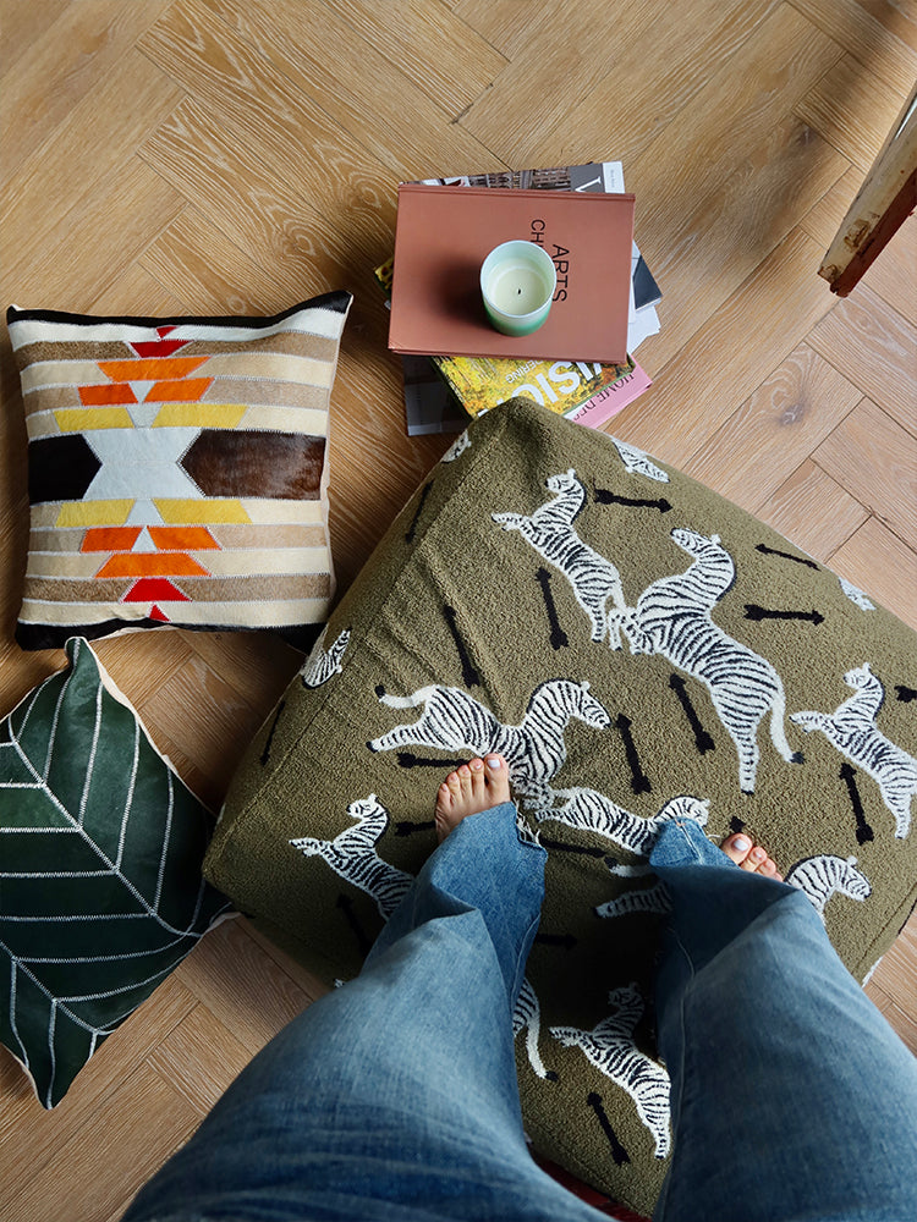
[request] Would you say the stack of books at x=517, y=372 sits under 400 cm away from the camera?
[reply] Yes
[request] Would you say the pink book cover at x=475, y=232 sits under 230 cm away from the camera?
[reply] Yes
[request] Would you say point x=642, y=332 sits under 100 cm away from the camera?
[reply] No
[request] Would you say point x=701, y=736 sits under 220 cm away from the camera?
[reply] Yes
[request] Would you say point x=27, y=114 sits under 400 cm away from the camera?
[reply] Yes
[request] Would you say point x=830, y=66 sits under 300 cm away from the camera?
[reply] Yes
